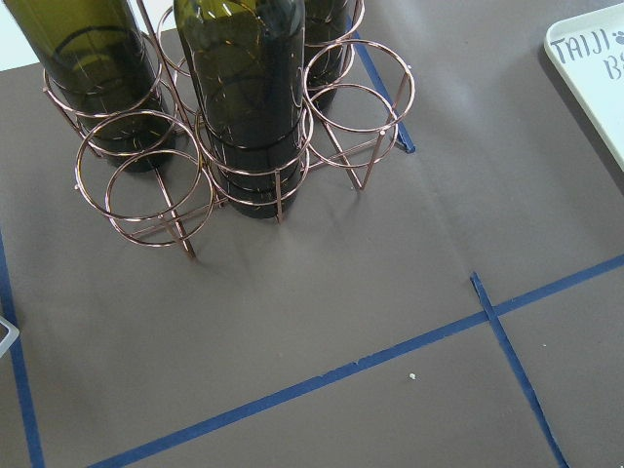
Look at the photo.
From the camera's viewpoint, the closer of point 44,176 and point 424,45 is point 44,176.
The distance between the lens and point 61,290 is 40.0 cm.
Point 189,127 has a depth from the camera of 33.8 cm.
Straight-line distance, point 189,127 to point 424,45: 30.9 cm.
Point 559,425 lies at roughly 39.2 cm from the camera.
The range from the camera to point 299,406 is 38.3 cm.
